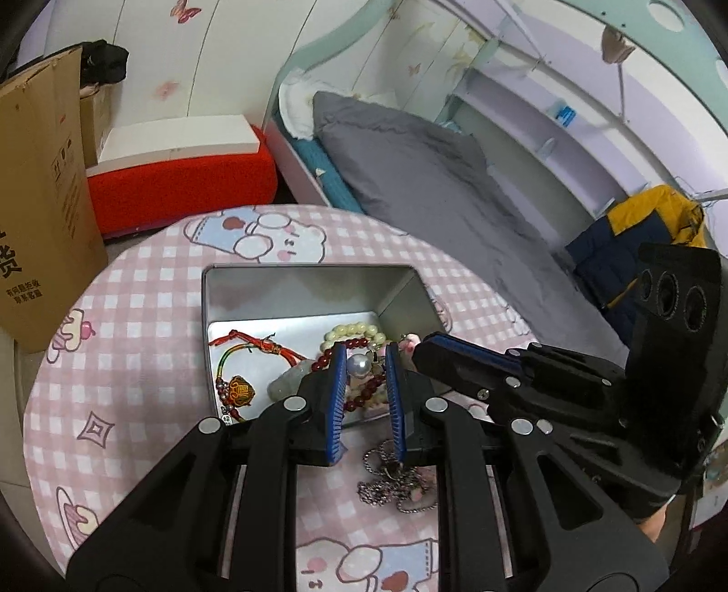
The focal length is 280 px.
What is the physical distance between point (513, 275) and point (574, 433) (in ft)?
2.81

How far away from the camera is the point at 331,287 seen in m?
0.19

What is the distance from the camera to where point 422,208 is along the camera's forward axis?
839 millimetres

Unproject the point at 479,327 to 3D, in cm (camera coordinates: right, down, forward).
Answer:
(12.8, 5.3, 29.5)

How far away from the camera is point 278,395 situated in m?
0.16

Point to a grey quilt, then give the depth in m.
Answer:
[432,182], 0.980 m

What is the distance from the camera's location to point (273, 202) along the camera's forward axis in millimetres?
1235

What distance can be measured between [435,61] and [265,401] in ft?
5.81

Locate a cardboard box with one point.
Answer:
[41,205]

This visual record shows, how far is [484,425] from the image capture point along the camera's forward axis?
71mm

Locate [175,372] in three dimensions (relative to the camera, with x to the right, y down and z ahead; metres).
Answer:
(-0.123, 0.060, 0.144)

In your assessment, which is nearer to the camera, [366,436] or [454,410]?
[454,410]

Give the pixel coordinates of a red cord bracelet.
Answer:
[255,346]

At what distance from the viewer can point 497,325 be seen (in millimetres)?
313

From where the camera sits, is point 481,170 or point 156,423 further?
point 481,170

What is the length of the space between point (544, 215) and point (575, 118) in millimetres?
615

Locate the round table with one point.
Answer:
(114, 364)

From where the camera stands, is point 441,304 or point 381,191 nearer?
point 441,304

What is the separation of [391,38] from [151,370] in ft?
5.08

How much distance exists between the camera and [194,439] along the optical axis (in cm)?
5.6

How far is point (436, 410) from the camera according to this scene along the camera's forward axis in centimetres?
7.4

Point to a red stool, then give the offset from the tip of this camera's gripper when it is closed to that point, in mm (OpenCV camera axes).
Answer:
(182, 187), offset (-648, -364, 673)

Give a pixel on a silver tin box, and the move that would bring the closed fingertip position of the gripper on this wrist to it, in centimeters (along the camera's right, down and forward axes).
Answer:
(237, 292), offset (-7.7, -2.8, 2.6)
